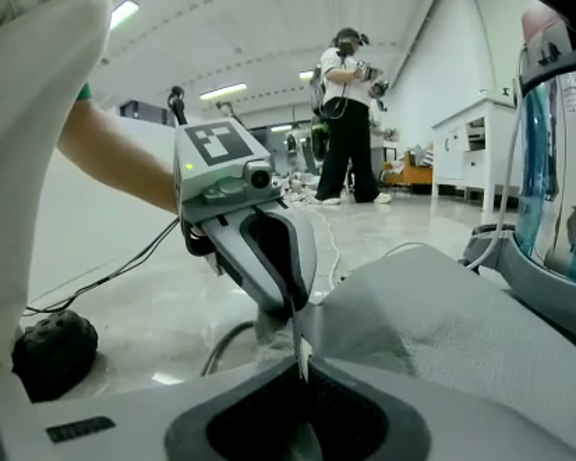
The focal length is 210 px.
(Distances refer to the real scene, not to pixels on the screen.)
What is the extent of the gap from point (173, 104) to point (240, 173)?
1.972 m

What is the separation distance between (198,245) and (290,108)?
239.25 inches

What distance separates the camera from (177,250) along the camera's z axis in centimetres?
72.6

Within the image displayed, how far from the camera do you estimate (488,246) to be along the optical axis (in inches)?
8.82

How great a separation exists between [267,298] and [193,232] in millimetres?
119

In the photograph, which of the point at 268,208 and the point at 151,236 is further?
the point at 151,236

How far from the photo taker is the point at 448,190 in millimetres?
2321

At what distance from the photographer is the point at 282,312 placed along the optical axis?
14.4cm

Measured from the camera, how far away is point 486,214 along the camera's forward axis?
956 millimetres

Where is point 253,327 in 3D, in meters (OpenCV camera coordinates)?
(-0.050, 0.134, 0.273)

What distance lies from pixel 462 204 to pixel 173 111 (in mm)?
2516

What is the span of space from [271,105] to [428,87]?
3.974 metres

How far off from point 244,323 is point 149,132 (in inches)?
41.49

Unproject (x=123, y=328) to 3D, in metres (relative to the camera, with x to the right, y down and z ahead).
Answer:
(-0.282, 0.157, 0.286)

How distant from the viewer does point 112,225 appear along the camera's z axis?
736 millimetres

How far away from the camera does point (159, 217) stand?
3.256ft

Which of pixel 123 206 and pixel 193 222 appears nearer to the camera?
pixel 193 222

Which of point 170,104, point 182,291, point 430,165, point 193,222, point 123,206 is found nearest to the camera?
point 193,222

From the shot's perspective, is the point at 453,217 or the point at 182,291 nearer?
the point at 182,291

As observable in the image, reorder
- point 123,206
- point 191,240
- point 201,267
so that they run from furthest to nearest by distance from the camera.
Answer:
point 123,206 > point 201,267 > point 191,240

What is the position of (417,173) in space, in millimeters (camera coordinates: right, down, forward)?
(1546, -715, 2261)

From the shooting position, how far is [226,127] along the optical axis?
0.726 ft

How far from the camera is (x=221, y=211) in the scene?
194 millimetres
